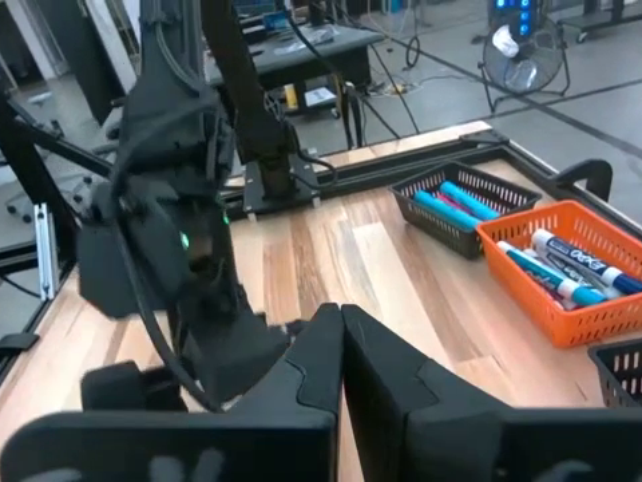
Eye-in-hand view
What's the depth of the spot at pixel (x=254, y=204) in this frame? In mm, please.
696 mm.

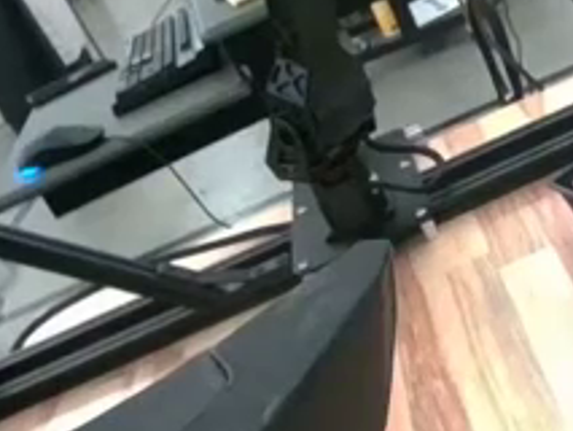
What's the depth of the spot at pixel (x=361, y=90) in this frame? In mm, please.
702 mm.

